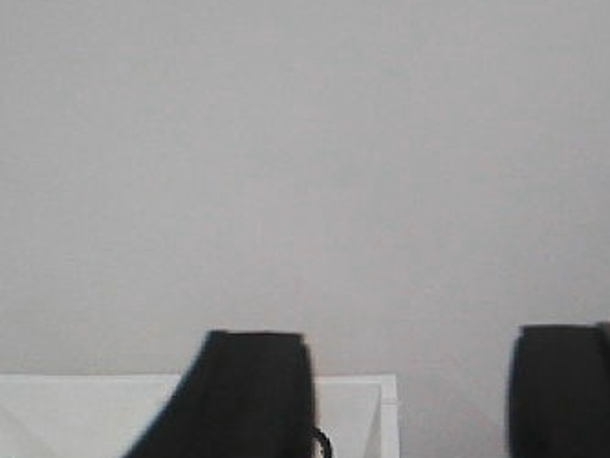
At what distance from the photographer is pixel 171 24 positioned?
669 mm

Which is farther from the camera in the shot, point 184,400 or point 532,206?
point 532,206

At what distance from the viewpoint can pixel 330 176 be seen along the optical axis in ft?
2.283

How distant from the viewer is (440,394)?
2.461 ft

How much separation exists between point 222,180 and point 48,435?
0.732 feet

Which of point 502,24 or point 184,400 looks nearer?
point 184,400

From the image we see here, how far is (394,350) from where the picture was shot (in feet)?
2.429

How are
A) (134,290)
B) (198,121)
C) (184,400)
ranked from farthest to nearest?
(134,290) > (198,121) > (184,400)

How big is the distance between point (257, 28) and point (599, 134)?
26.9 cm

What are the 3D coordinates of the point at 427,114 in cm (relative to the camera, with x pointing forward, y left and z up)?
(67.2, -9.2, 8.6)

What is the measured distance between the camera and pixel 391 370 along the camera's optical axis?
74.7 centimetres

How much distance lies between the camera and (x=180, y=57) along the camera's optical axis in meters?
0.676

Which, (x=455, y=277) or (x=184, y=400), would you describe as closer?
(x=184, y=400)

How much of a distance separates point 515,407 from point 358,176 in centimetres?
58.9

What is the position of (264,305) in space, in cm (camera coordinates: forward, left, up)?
(73.8, 3.1, -6.0)

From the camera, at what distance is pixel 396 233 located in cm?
70.6

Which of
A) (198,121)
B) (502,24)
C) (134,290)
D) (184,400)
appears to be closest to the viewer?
(184,400)

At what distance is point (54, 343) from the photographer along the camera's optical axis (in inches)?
30.20

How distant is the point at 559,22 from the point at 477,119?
0.309 feet

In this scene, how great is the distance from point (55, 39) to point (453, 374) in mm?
403

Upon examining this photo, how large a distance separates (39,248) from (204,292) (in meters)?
0.131

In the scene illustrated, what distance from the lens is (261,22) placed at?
0.661 meters

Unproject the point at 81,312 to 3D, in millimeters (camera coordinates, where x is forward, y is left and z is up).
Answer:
(755, 175, -65)
